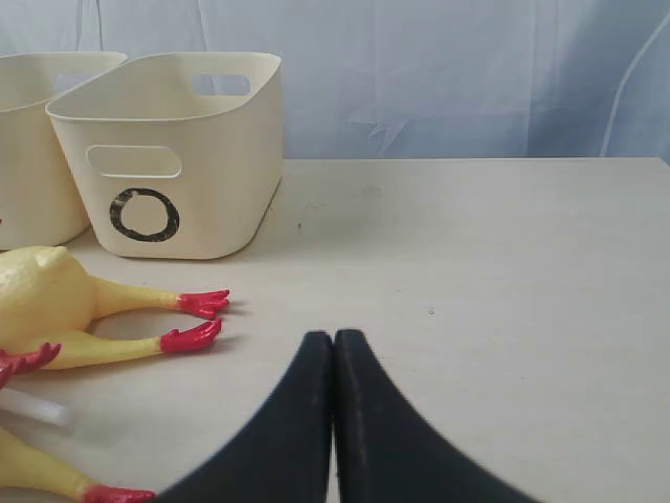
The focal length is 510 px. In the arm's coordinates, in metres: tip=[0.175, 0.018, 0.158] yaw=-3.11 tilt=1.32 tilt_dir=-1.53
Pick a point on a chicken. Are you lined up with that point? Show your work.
Chicken: pixel (26, 466)
Where the gripper would land if lowered straight down: below the picture
Error right in the picture ≈ -0.171 m
Error up in the picture ≈ 0.080 m
Picture right, in the arm's axes = (cos(yaw), sin(yaw)) = (cos(-3.11), sin(-3.11)) = (-1.000, -0.032)
Picture up, in the arm's axes = (-sin(yaw), cos(yaw)) = (0.032, -1.000)
Move = error right × picture right + error up × picture up = -0.171 × (-1.000, -0.032) + 0.080 × (0.032, -1.000) = (0.174, -0.075) m
Goal = tip + move = (0.175, 0.018) + (0.174, -0.075) = (0.349, -0.057) m
Length of the move = √(0.174² + (-0.075)²) = 0.189 m
Lined up (within 0.02 m)? 0.189 ≥ 0.02, so no
